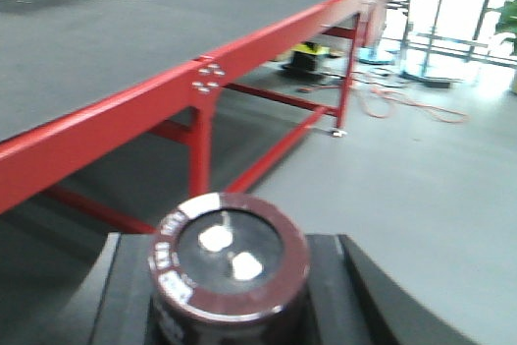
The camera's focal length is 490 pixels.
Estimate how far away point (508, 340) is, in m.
1.50
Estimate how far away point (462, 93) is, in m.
3.18
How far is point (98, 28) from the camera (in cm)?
106.4
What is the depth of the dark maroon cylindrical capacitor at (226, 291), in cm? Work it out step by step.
Physical span ≈ 2.8 cm
Edges: (156, 291), (304, 291)
Span in the image = 304 - 156 = 148 px
Depth = focal length · physical span / span in the image = 490 · 2.8 / 148 = 9.3 cm
